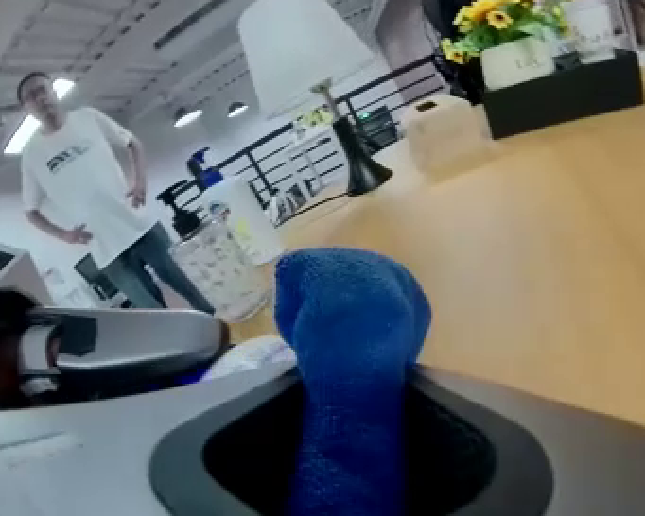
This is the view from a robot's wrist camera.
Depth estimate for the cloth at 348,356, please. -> 3.3in
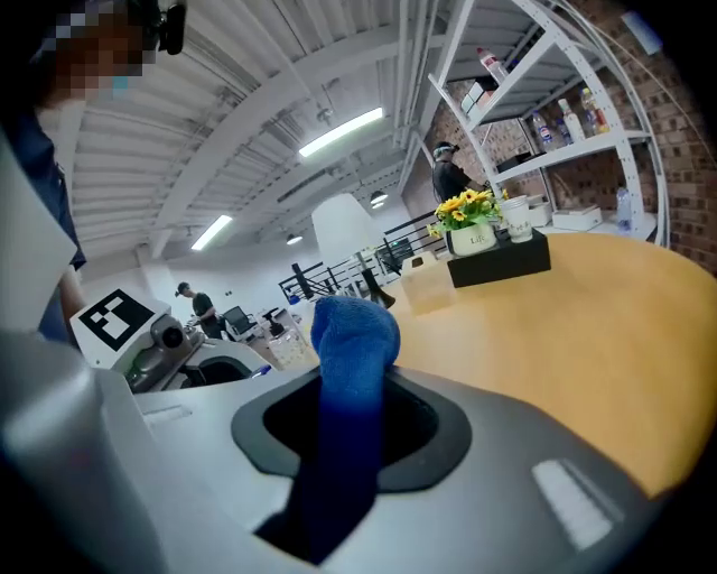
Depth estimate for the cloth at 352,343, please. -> 3.4in
